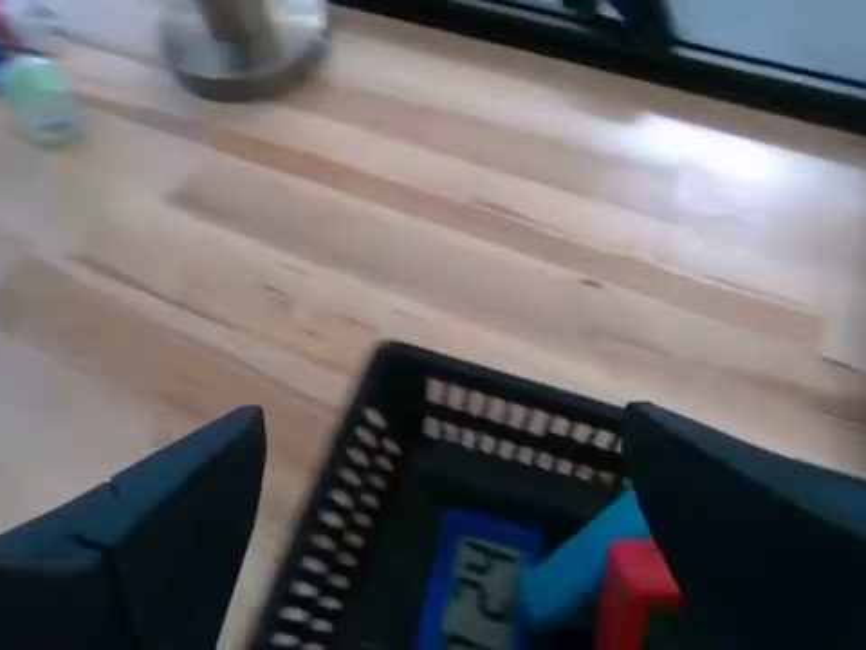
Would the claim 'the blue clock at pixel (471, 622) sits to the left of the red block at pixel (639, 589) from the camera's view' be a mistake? No
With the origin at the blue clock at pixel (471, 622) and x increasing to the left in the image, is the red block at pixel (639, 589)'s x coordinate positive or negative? Negative
